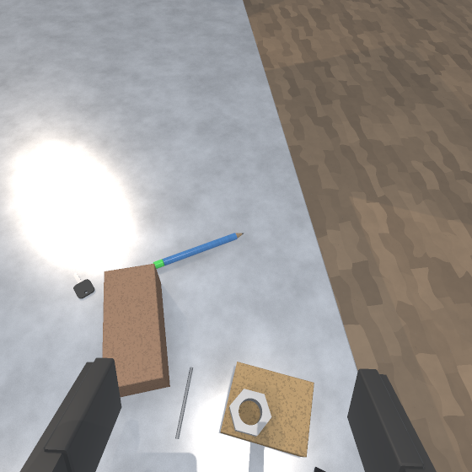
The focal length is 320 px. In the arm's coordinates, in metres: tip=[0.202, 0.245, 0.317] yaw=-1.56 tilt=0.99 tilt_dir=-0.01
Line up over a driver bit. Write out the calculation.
Driver bit: pixel (184, 404)
Where the gripper would land, going straight down: (225, 427)
Gap right in the picture ≈ -0.050 m
Gap up in the picture ≈ 0.024 m
Picture right, in the arm's axes = (cos(yaw), sin(yaw)) = (cos(-1.56), sin(-1.56)) = (0.011, -1.000)
Picture up, in the arm's axes = (-sin(yaw), cos(yaw)) = (1.000, 0.011)
Move = gap right * picture right + gap up * picture up = -0.050 * (0.011, -1.000) + 0.024 * (1.000, 0.011) = (0.023, 0.050) m
Goal = tip + move = (0.202, 0.245) + (0.023, 0.050) = (0.225, 0.295) m
Length of the move = sqrt(0.023^2 + 0.050^2) = 0.055 m
Lined up already (within 0.02 m)? 0.055 >= 0.02, so no
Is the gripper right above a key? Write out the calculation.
Key: pixel (83, 287)
Where the gripper would land, going straight down: (225, 427)
Gap right in the picture ≈ -0.209 m
Gap up in the picture ≈ 0.162 m
Picture right, in the arm's axes = (cos(yaw), sin(yaw)) = (cos(-1.56), sin(-1.56)) = (0.011, -1.000)
Picture up, in the arm's axes = (-sin(yaw), cos(yaw)) = (1.000, 0.011)
Move = gap right * picture right + gap up * picture up = -0.209 * (0.011, -1.000) + 0.162 * (1.000, 0.011) = (0.160, 0.211) m
Goal = tip + move = (0.202, 0.245) + (0.160, 0.211) = (0.362, 0.456) m
Length of the move = sqrt(0.160^2 + 0.211^2) = 0.265 m
Lined up (within 0.02 m)? 0.265 >= 0.02, so no
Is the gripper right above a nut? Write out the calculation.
Nut: pixel (262, 408)
Where the gripper would land, going straight down: (225, 427)
Gap right in the picture ≈ 0.037 m
Gap up in the picture ≈ 0.018 m
Picture right, in the arm's axes = (cos(yaw), sin(yaw)) = (cos(-1.56), sin(-1.56)) = (0.011, -1.000)
Picture up, in the arm's axes = (-sin(yaw), cos(yaw)) = (1.000, 0.011)
Move = gap right * picture right + gap up * picture up = 0.037 * (0.011, -1.000) + 0.018 * (1.000, 0.011) = (0.018, -0.037) m
Goal = tip + move = (0.202, 0.245) + (0.018, -0.037) = (0.220, 0.208) m
Length of the move = sqrt(0.018^2 + (-0.037)^2) = 0.041 m
Lined up (within 0.02 m)? 0.041 >= 0.02, so no
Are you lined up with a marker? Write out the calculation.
Marker: pixel (196, 249)
Where the gripper would land, going straight down: (225, 427)
Gap right in the picture ≈ -0.056 m
Gap up in the picture ≈ 0.230 m
Picture right, in the arm's axes = (cos(yaw), sin(yaw)) = (cos(-1.56), sin(-1.56)) = (0.011, -1.000)
Picture up, in the arm's axes = (-sin(yaw), cos(yaw)) = (1.000, 0.011)
Move = gap right * picture right + gap up * picture up = -0.056 * (0.011, -1.000) + 0.230 * (1.000, 0.011) = (0.229, 0.059) m
Goal = tip + move = (0.202, 0.245) + (0.229, 0.059) = (0.431, 0.304) m
Length of the move = sqrt(0.229^2 + 0.059^2) = 0.236 m
Lined up (within 0.02 m)? 0.236 >= 0.02, so no
